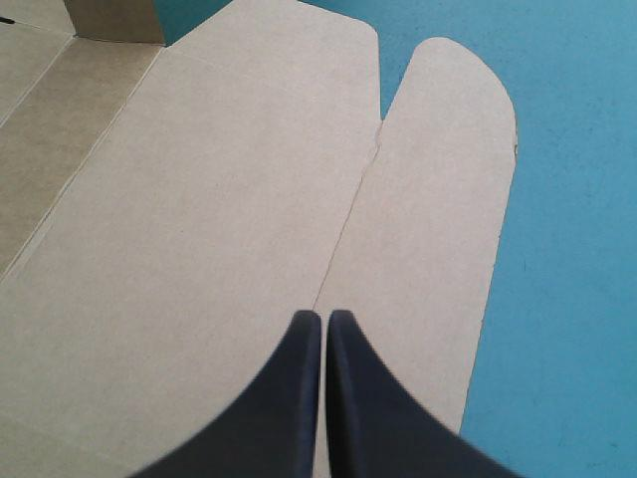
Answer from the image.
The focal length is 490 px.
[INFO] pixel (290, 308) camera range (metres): 0.302
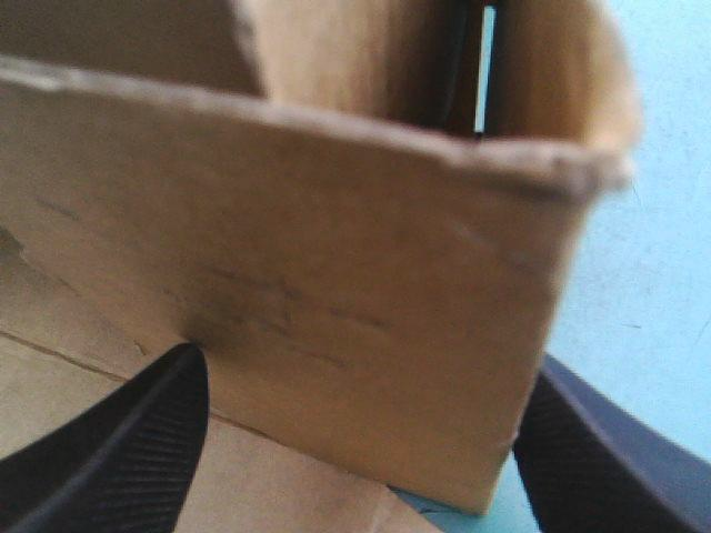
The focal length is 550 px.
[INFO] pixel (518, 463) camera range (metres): 0.118
